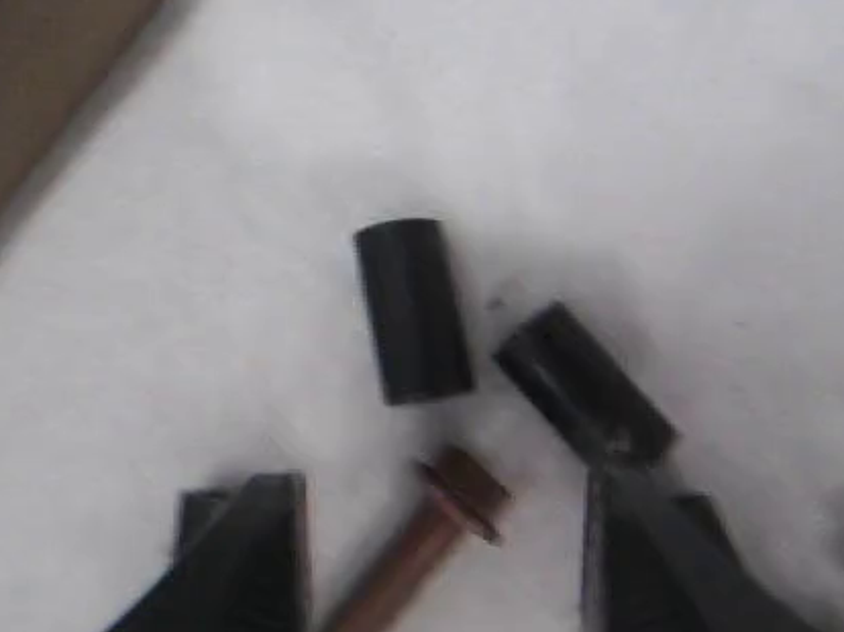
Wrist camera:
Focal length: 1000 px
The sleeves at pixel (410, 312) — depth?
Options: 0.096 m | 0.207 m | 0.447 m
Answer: 0.207 m
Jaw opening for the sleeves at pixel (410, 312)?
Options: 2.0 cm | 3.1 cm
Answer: 2.0 cm
